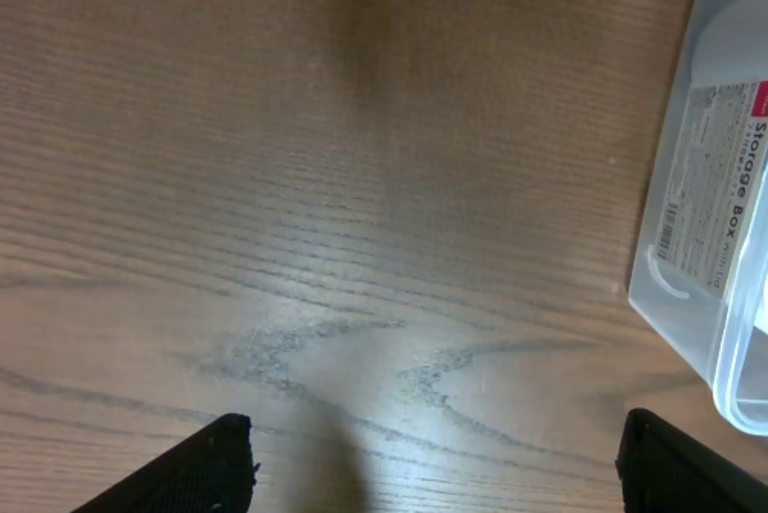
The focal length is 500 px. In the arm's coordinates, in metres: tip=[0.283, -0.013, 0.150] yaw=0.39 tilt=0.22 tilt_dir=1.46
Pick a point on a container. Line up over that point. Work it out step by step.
Container: at (764, 28)
Where the gripper would land: (390, 243)
Gap right in the picture ≈ 0.134 m
Gap up in the picture ≈ 0.094 m
Picture right, in the arm's axes = (cos(yaw), sin(yaw)) = (cos(0.39), sin(0.39)) = (0.925, 0.380)
Picture up, in the arm's axes = (-sin(yaw), cos(yaw)) = (-0.380, 0.925)
Move = gap right · picture right + gap up · picture up = 0.134 · (0.925, 0.380) + 0.094 · (-0.380, 0.925) = (0.088, 0.138) m
Target = tip + move = (0.283, -0.013) + (0.088, 0.138) = (0.371, 0.125) m
Length of the move = √(0.088² + 0.138²) = 0.164 m
Lined up to begin with (within 0.02 m)? 0.164 ≥ 0.02, so no
